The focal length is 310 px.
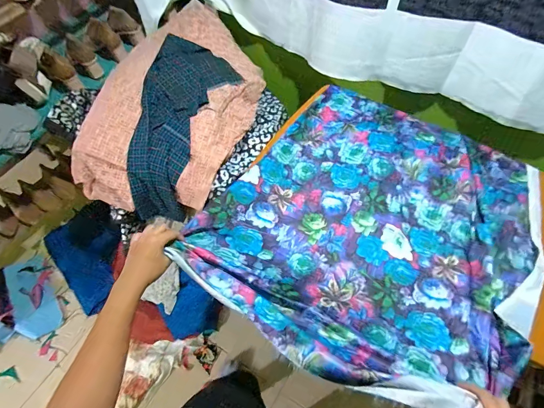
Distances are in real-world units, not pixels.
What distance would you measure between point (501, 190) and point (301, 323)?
60.3 centimetres

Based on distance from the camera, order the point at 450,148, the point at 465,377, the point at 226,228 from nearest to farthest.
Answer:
1. the point at 465,377
2. the point at 226,228
3. the point at 450,148

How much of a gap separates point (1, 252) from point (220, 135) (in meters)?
1.224

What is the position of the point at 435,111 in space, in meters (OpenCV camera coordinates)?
(0.596, -0.335, 1.143)

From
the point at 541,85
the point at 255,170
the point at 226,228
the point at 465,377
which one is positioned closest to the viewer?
the point at 465,377

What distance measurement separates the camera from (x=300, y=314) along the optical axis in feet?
1.787

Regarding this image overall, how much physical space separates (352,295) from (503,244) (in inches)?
14.44

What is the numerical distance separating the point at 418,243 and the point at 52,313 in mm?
1503

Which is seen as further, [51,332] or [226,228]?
[51,332]

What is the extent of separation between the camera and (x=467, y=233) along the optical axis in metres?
0.659

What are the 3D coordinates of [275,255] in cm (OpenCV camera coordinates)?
(0.8, 11.1, 64.8)

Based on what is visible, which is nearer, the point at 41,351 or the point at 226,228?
the point at 226,228

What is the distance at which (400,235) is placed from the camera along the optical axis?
0.677 m

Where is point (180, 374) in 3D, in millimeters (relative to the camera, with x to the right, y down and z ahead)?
(-367, 682, 1178)

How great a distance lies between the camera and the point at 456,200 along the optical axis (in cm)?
71.4

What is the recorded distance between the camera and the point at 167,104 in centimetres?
93.8

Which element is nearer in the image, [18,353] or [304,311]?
[304,311]

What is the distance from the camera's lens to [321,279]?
628 millimetres

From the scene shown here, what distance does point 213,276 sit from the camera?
0.520 meters

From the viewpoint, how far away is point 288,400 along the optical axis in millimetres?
1120

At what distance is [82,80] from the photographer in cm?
108.7

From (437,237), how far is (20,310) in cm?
165.3

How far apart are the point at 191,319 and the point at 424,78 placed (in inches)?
49.96
